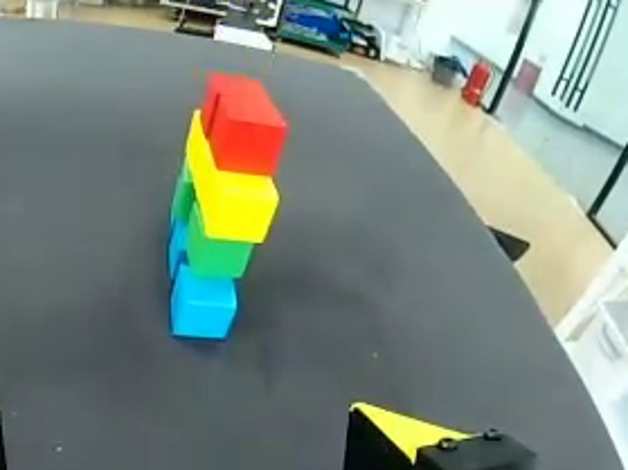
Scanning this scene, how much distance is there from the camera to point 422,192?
51.9 cm

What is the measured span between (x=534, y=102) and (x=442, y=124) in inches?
50.62

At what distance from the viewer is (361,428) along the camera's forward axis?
100 mm

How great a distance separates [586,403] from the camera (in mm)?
345

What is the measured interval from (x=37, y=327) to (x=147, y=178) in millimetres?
172

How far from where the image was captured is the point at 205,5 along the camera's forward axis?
11.092ft

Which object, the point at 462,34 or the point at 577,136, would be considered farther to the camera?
the point at 462,34

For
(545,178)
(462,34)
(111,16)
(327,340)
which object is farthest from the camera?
(462,34)

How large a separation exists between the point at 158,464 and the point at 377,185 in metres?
0.363

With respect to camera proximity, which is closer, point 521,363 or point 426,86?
point 521,363

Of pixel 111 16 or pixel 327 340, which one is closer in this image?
pixel 327 340

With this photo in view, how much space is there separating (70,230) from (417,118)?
10.910 feet

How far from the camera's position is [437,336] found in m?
0.340

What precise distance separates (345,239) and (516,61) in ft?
14.868

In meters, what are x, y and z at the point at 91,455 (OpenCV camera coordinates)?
(-0.096, 0.101, 0.181)

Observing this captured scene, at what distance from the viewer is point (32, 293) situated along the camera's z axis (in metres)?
0.235

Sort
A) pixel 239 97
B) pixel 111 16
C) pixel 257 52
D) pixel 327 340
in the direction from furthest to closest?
1. pixel 111 16
2. pixel 257 52
3. pixel 327 340
4. pixel 239 97

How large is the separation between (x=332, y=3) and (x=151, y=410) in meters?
4.535

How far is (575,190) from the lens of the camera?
11.618 feet

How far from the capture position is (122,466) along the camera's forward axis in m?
0.184

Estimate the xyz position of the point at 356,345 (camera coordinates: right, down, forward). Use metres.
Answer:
(0.029, 0.070, 0.303)

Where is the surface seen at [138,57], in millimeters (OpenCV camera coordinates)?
(-221, -238, 565)

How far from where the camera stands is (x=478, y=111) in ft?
14.047
